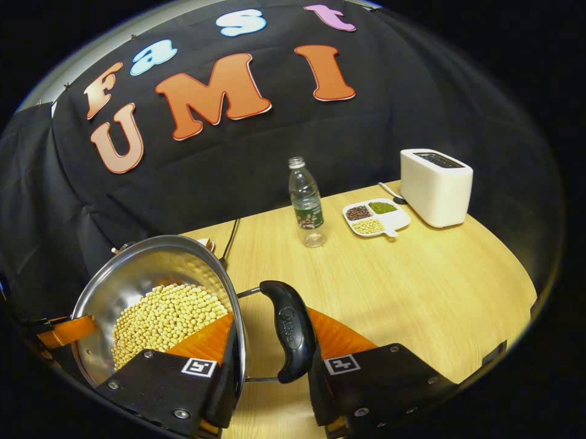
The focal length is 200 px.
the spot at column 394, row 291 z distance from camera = 284 mm
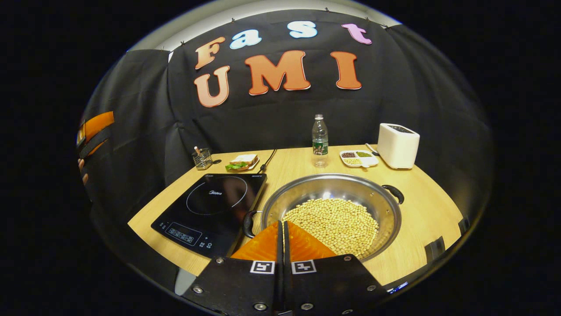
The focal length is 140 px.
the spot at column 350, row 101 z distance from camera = 664 mm
